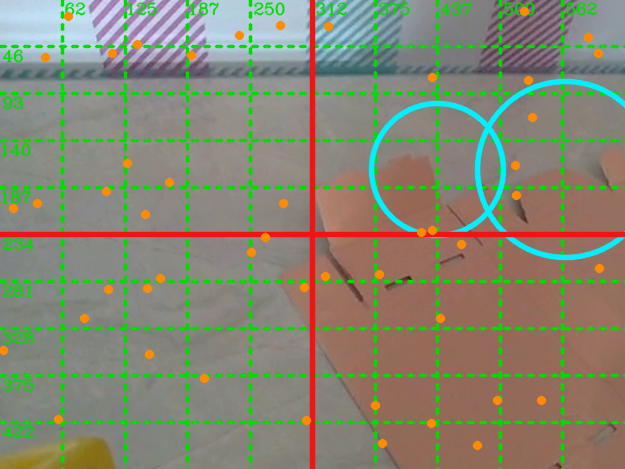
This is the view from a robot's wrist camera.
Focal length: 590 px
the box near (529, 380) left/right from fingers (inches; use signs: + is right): +3.0
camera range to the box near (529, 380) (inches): 13.8
